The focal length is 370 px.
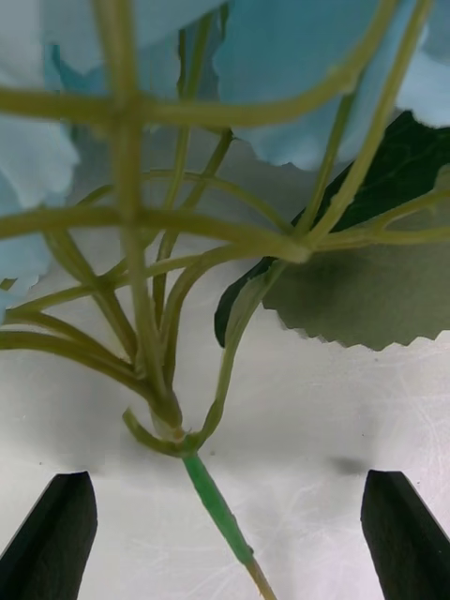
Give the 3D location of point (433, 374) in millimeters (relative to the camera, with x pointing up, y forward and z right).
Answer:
(-20, 101, 59)

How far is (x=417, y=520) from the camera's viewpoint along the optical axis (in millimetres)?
82

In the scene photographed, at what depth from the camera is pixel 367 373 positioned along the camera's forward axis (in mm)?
101

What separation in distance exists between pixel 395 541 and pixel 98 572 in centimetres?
10.0

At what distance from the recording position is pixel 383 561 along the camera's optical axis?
9.3 centimetres

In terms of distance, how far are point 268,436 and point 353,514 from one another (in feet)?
0.135

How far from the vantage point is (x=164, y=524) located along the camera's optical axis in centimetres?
12.0

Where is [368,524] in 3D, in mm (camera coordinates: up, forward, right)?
(-63, 103, 42)

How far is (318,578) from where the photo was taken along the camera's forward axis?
12.5 cm

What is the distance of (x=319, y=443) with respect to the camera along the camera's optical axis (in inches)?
4.25

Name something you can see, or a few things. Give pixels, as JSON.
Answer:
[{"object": "dark green leaf", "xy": [376, 281]}, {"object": "thin green stem", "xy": [218, 513]}]

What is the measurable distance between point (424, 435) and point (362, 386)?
1.00 inches

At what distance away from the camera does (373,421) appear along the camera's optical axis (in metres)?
0.105

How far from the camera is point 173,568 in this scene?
125 mm

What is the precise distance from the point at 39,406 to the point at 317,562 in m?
0.104
